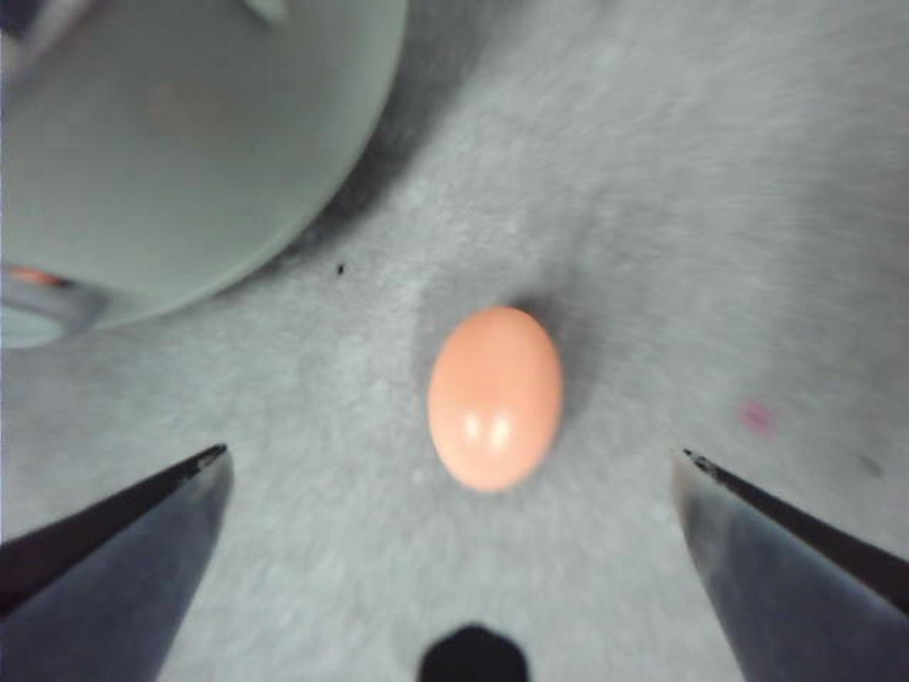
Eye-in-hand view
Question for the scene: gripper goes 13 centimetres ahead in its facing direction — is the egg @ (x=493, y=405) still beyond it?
no

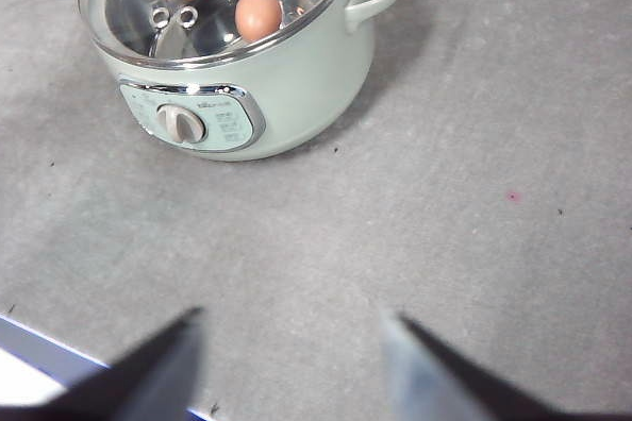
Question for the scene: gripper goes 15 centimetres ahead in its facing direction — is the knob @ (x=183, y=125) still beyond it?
yes

